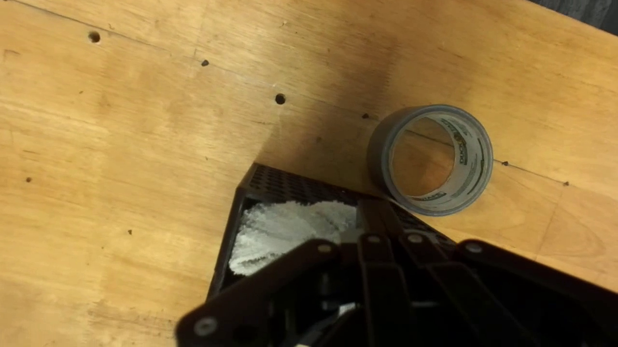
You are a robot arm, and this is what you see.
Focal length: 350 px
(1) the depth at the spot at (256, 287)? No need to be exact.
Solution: 0.10 m
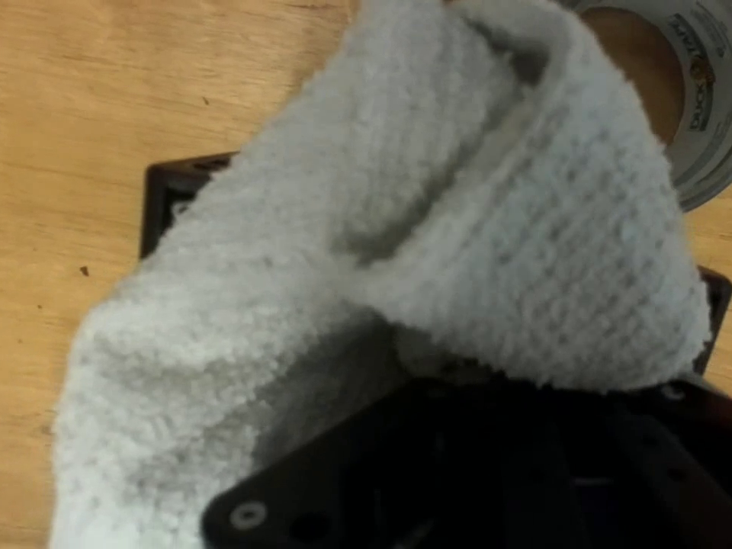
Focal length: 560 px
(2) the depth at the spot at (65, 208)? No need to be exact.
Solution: 0.26 m
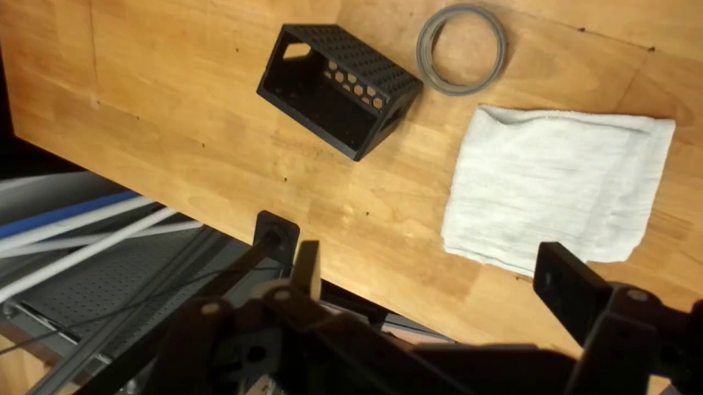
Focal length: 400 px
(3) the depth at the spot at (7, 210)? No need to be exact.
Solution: 1.05 m
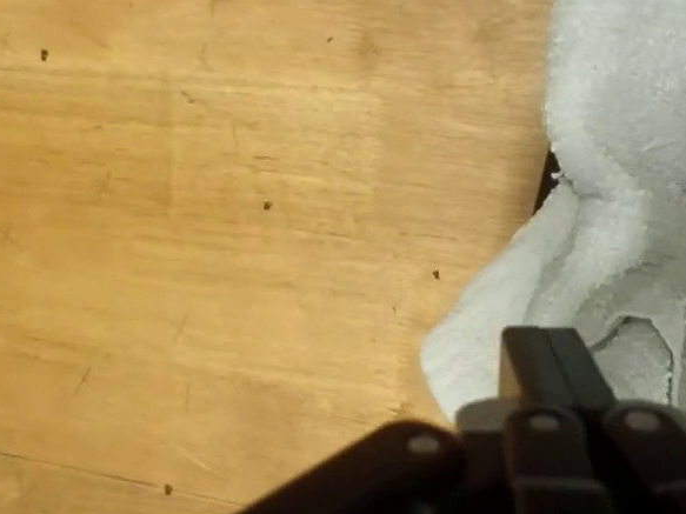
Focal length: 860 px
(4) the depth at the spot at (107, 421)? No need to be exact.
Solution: 0.48 m
